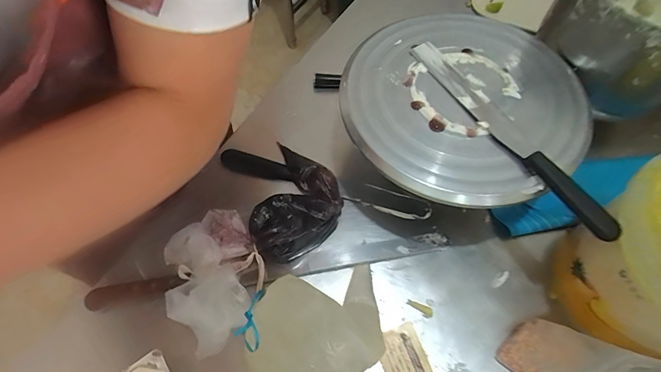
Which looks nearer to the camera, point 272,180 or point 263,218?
point 263,218

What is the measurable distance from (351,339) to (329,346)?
25mm

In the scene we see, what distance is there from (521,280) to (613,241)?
145 millimetres

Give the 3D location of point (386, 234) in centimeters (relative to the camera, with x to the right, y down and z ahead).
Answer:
(7.9, 6.8, 50.4)

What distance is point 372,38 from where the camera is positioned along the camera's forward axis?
467mm

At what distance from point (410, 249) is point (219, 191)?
0.30m

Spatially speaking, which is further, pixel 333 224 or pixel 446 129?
pixel 333 224

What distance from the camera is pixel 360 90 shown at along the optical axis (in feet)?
1.49

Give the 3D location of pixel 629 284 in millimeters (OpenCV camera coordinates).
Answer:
(280, 92, 334)

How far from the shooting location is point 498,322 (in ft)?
1.44

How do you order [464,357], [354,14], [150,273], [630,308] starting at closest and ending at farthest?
[630,308] → [464,357] → [150,273] → [354,14]

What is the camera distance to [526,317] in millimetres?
436

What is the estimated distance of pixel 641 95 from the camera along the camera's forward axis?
1.474 feet

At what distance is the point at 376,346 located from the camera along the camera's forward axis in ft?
1.29

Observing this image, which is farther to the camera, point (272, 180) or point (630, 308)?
point (272, 180)

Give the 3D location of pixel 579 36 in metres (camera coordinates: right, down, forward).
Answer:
(0.330, -0.198, 0.473)

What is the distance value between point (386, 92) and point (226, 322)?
1.065 feet

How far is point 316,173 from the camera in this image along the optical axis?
20.28 inches

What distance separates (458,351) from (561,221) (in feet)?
0.73

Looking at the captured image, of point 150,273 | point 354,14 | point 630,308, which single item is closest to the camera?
point 630,308

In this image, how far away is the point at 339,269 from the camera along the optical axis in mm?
480

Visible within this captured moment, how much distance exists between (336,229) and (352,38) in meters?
0.95

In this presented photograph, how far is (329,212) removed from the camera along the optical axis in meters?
0.47
